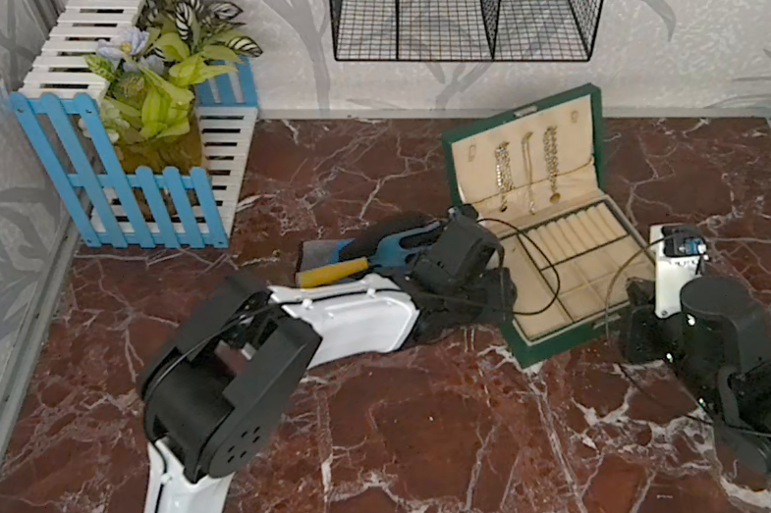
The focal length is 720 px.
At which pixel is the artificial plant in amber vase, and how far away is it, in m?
(153, 75), 0.899 m
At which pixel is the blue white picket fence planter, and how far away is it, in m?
(60, 111), 0.867 m
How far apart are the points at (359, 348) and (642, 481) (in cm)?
42.8
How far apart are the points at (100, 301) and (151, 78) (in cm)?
33.7
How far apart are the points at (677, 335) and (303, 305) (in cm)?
35.9
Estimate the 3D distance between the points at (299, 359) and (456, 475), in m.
0.428
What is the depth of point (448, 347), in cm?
95.6
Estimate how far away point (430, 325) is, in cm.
72.8
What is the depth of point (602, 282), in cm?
97.1
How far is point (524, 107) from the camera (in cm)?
95.9
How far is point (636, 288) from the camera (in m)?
0.769
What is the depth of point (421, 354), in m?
0.955
